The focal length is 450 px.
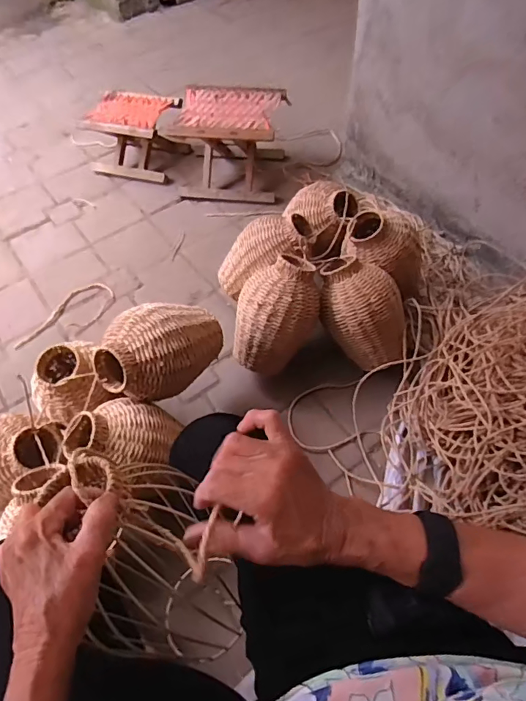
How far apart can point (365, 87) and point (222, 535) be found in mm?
1403

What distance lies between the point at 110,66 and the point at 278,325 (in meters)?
1.84

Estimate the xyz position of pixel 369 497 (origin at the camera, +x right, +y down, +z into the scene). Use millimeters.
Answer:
(219, 306, 921)

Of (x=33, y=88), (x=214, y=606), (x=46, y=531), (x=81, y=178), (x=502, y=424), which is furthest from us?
(x=33, y=88)

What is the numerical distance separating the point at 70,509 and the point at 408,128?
4.396 feet

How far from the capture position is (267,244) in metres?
1.06

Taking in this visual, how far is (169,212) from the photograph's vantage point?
1525mm

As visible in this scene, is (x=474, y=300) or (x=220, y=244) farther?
(x=220, y=244)

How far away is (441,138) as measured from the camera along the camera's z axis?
124.5 cm

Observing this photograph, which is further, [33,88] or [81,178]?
[33,88]

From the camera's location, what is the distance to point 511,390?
0.83m

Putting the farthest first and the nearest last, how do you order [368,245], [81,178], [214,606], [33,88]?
[33,88] → [81,178] → [368,245] → [214,606]

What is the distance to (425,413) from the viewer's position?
3.119ft

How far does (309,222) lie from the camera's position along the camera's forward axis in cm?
114.8

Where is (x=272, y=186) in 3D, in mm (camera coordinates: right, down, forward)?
(31, -586, 1651)

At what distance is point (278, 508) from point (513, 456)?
2.287 feet

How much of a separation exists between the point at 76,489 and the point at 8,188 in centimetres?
167.3

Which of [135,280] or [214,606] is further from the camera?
[135,280]

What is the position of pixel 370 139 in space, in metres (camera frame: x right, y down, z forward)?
(0.332, -0.654, 1.437)

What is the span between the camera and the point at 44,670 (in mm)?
277

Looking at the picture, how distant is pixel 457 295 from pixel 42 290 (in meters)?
1.16

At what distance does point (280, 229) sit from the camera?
1.06 meters

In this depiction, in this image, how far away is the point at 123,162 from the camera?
64.24 inches
